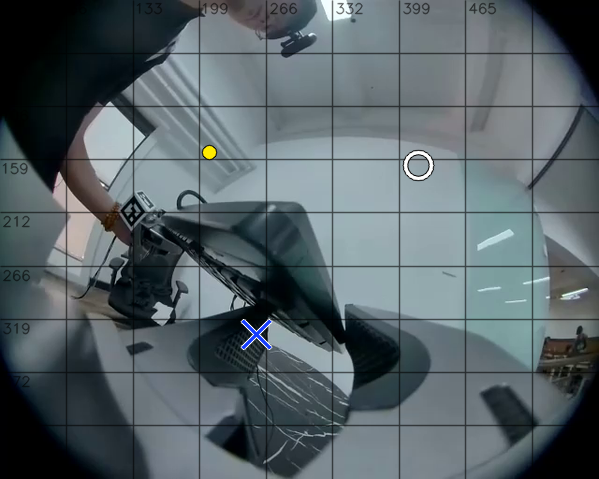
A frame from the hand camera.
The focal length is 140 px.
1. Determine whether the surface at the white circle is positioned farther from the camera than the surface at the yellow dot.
Nope.
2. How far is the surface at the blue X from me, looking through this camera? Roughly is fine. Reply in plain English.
From the look of it, the surface at the blue X is 8 centimeters from the camera.
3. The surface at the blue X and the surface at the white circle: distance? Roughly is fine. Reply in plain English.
The estimated distance from the surface at the white circle to the surface at the blue X is 134 centimeters.
